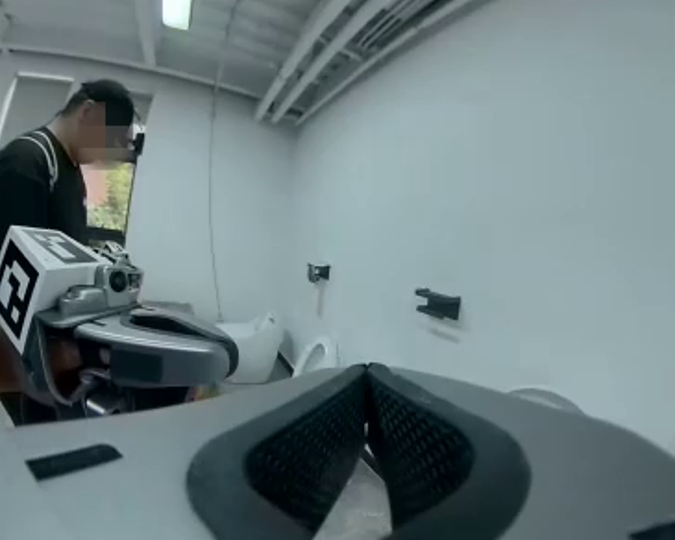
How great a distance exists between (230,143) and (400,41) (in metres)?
1.847

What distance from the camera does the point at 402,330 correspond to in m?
1.284

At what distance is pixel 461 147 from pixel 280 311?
2.286 meters

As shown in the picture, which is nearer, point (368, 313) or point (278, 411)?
point (278, 411)

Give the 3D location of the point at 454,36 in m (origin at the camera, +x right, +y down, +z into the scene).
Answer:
(0.531, -1.090, 0.958)

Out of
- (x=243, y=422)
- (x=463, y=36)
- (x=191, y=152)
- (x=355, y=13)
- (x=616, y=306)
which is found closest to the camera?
(x=243, y=422)

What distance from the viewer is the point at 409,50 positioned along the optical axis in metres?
1.228

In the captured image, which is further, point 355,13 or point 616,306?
point 355,13

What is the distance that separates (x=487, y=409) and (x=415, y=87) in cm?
152.6

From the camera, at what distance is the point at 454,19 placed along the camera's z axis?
3.104ft

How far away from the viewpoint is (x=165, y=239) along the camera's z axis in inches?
90.77

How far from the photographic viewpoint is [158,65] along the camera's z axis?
1843 mm

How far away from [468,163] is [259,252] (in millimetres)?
2153

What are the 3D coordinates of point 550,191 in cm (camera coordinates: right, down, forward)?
(64.9, -22.4, 68.5)

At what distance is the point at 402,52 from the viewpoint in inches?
50.46

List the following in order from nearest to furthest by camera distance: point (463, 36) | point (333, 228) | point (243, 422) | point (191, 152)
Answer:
point (243, 422) < point (463, 36) < point (333, 228) < point (191, 152)

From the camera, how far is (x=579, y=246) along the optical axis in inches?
24.31

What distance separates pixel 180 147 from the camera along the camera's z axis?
2235mm

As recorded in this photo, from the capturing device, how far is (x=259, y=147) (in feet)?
8.331

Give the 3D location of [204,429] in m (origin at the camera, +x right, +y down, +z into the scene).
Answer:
(-0.034, 0.041, 0.065)

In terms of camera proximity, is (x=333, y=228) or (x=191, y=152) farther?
(x=191, y=152)

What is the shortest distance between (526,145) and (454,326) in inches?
28.18

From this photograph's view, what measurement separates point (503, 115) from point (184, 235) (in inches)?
100.40
